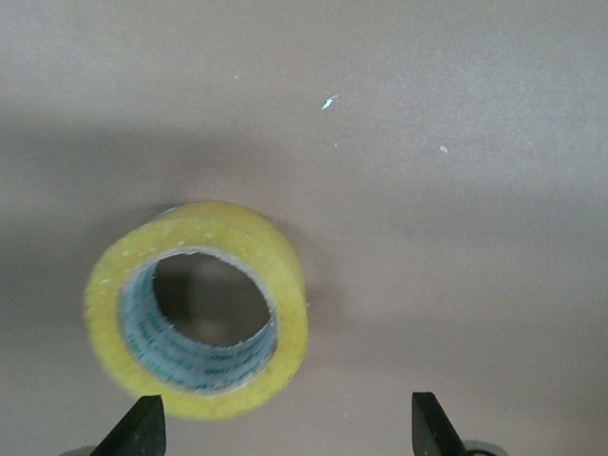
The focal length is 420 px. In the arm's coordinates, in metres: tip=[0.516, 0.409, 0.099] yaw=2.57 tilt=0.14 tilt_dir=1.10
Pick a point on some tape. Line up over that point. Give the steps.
Tape: at (203, 381)
Going straight down, the gripper lands at: (292, 340)
Offset right in the image ~ -0.050 m
Offset up in the image ~ -0.028 m
Image right, in the arm's axes = (cos(yaw), sin(yaw)) = (cos(2.57), sin(2.57)) = (-0.841, 0.541)
Image up, in the arm's axes = (-sin(yaw), cos(yaw)) = (-0.541, -0.841)
Move = offset right * image right + offset up * image up = -0.050 * (-0.841, 0.541) + (-0.028) * (-0.541, -0.841) = (0.057, -0.004) m
Target = tip + move = (0.516, 0.409) + (0.057, -0.004) = (0.573, 0.405) m
Distance to move = sqrt(0.057**2 + (-0.004)**2) = 0.057 m
Lined up before the move (within 0.02 m)? 0.057 >= 0.02, so no
